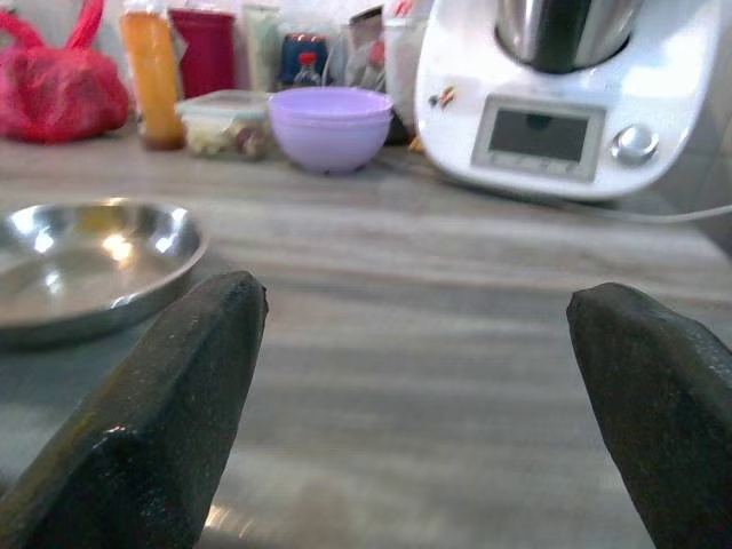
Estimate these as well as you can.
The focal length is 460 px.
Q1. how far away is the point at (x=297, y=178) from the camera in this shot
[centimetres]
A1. 52.2cm

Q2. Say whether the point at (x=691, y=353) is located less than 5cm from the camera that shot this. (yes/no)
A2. no

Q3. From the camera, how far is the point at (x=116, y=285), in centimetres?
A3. 29.2cm

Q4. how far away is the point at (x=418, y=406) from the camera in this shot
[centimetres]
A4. 22.0cm

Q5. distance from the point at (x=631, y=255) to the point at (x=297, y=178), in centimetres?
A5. 33.8cm

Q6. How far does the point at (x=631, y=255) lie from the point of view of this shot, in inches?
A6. 15.5in

